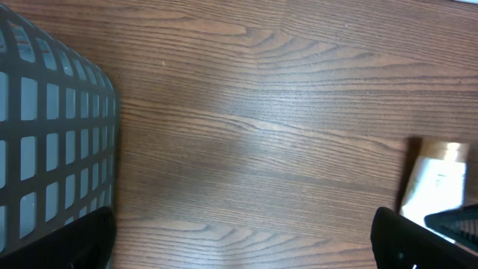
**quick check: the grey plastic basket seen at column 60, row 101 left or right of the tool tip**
Should be left.

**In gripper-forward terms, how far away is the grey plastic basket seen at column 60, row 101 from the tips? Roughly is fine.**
Close to 4in.

